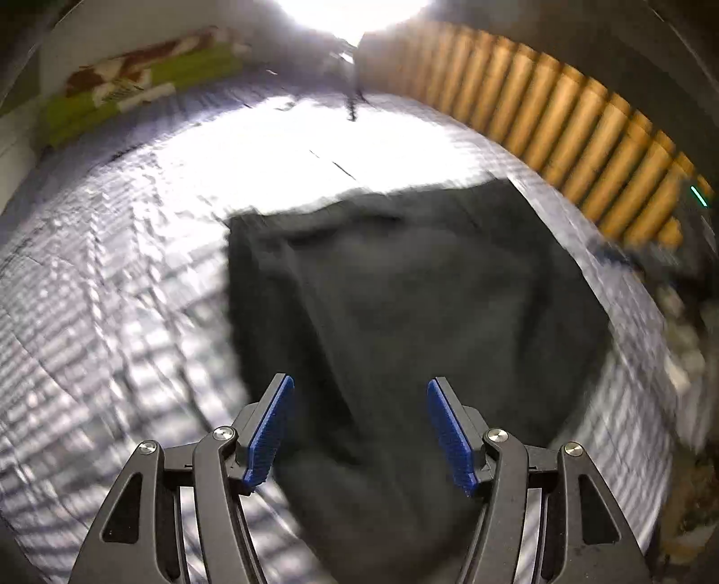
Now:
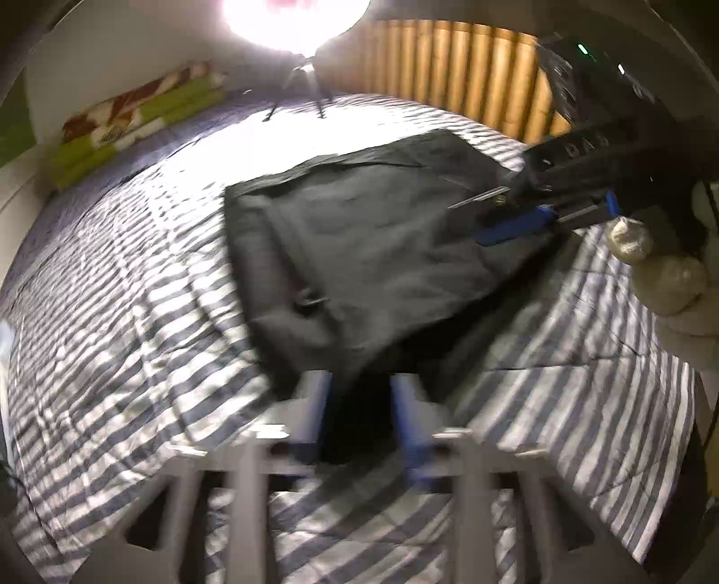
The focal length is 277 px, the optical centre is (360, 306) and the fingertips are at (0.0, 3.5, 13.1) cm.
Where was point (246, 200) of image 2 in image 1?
[261, 245]
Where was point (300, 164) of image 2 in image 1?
[336, 203]
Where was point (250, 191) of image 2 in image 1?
[268, 233]
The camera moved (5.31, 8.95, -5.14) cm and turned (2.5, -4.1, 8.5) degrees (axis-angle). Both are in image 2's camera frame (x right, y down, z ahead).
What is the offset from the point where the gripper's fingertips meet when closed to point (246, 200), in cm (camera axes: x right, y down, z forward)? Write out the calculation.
Match in image 1: (261, 245)
Lens distortion: too large to triangulate
Depth by eye ≈ 24.8 cm
Right of the camera ≈ -11.5 cm
Down from the camera ≈ -10.8 cm
From the fingertips = (right, down, depth) − fingertips = (-11.5, -10.8, 24.8) − (0.0, 3.5, 13.1) = (-11.5, -14.3, 11.7) cm
Between the fingers? no
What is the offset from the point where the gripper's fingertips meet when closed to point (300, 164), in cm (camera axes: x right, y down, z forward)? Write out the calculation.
Match in image 1: (336, 203)
Lens distortion: too large to triangulate
Depth by eye ≈ 28.6 cm
Right of the camera ≈ -7.0 cm
Down from the camera ≈ -16.5 cm
From the fingertips = (right, down, depth) − fingertips = (-7.0, -16.5, 28.6) − (0.0, 3.5, 13.1) = (-7.0, -20.0, 15.5) cm
Between the fingers? no
